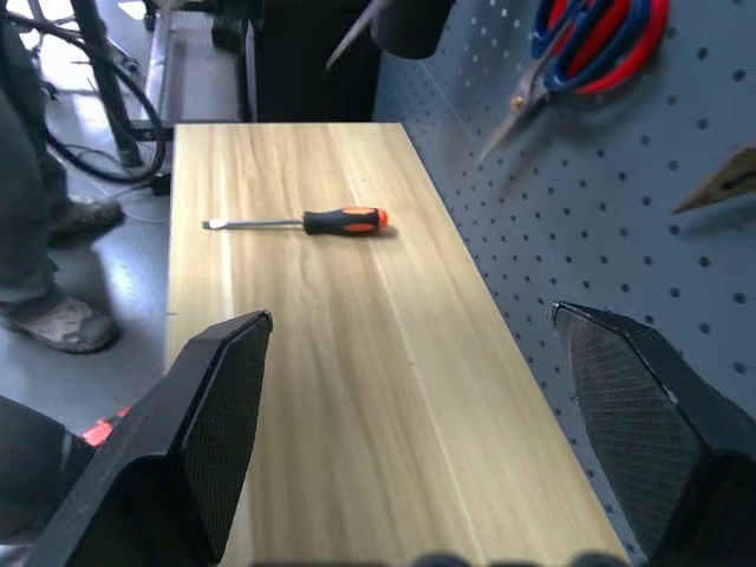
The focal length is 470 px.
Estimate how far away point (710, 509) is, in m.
0.06
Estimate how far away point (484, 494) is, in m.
0.33
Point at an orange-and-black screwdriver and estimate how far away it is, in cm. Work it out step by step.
Pixel: (350, 221)
Edges: (203, 221), (388, 221)
Apparent span = 388 - 203 = 185 px
Physical span ≈ 18.9 cm
Depth = focal length × physical span / apparent span = 470 × 18.9 / 185 = 48.0 cm
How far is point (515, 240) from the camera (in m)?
0.40
